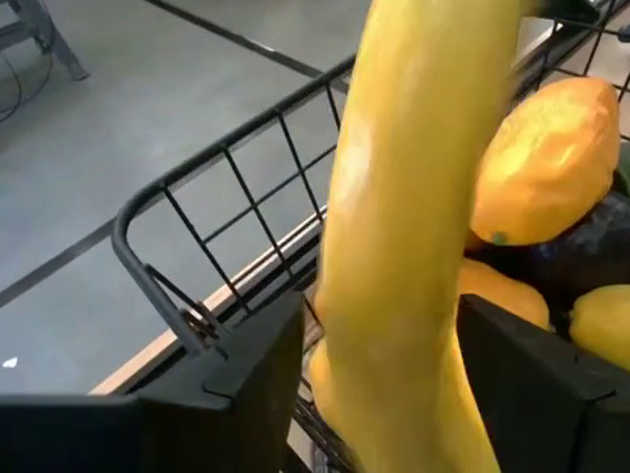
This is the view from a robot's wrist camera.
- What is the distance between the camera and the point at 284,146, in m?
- 1.729 m
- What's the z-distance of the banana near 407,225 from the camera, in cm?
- 8.7 cm
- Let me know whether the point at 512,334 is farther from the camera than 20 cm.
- no
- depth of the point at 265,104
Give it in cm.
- 193.4 cm
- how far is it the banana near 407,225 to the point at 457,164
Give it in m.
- 0.016 m
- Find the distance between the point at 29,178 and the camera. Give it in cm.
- 192.4 cm
